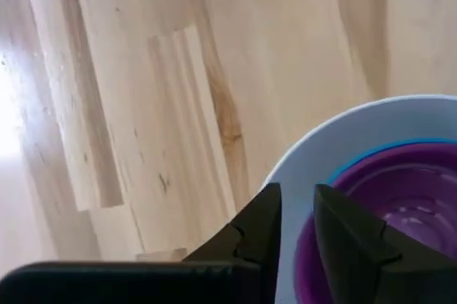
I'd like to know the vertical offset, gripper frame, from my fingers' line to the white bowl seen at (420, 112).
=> up by 2.3 cm
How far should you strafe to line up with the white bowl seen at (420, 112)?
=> right by 5.9 cm
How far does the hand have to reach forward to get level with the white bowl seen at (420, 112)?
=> 4.1 cm
